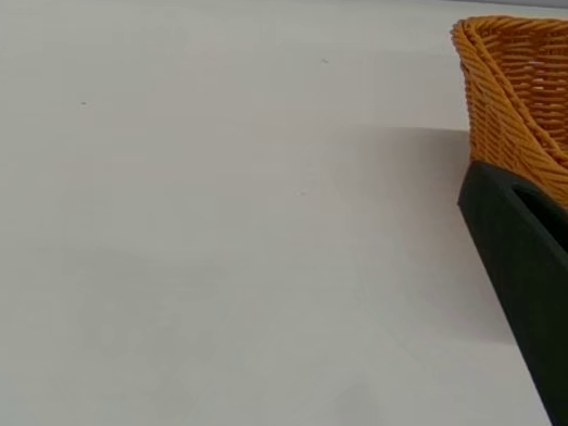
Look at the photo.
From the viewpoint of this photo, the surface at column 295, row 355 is 36.3 centimeters away.
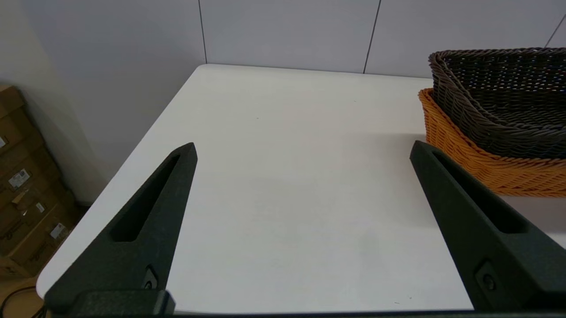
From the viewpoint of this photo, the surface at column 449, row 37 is 68.4 centimeters away.
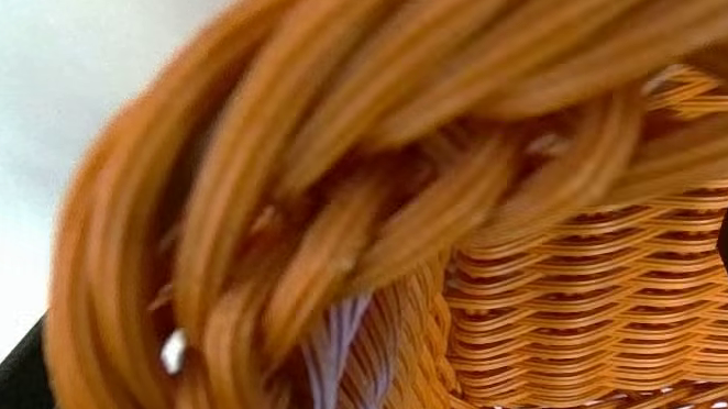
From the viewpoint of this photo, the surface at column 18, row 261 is 15.7 centimeters away.
